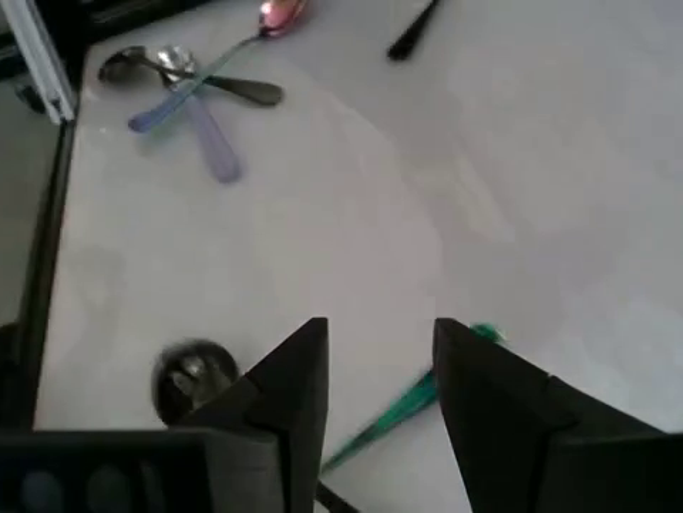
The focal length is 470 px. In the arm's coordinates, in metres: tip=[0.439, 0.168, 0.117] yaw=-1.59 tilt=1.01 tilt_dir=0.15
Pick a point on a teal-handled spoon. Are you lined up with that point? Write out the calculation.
Teal-handled spoon: pixel (407, 405)
Going straight down, the gripper lands at: (431, 453)
Error right in the image: about -0.008 m
Error up in the image: about 0.021 m
Image right, in the arm's axes = (cos(yaw), sin(yaw)) = (cos(-1.59), sin(-1.59)) = (-0.019, -1.000)
Image up, in the arm's axes = (-sin(yaw), cos(yaw)) = (1.000, -0.019)
Move = error right * image right + error up * image up = -0.008 * (-0.019, -1.000) + 0.021 * (1.000, -0.019) = (0.021, 0.008) m
Goal = tip + move = (0.439, 0.168) + (0.021, 0.008) = (0.460, 0.176) m
Distance to move = sqrt(0.021^2 + 0.008^2) = 0.022 m
Lined up (within 0.02 m)? 0.022 >= 0.02, so no
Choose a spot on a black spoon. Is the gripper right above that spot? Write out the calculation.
Black spoon: pixel (194, 374)
Going straight down, the gripper lands at: (431, 453)
Error right in the image: about -0.109 m
Error up in the image: about 0.039 m
Image right, in the arm's axes = (cos(yaw), sin(yaw)) = (cos(-1.59), sin(-1.59)) = (-0.019, -1.000)
Image up, in the arm's axes = (-sin(yaw), cos(yaw)) = (1.000, -0.019)
Move = error right * image right + error up * image up = -0.109 * (-0.019, -1.000) + 0.039 * (1.000, -0.019) = (0.041, 0.108) m
Goal = tip + move = (0.439, 0.168) + (0.041, 0.108) = (0.480, 0.276) m
Distance to move = sqrt(0.041^2 + 0.108^2) = 0.116 m
Lined up (within 0.02 m)? 0.116 >= 0.02, so no
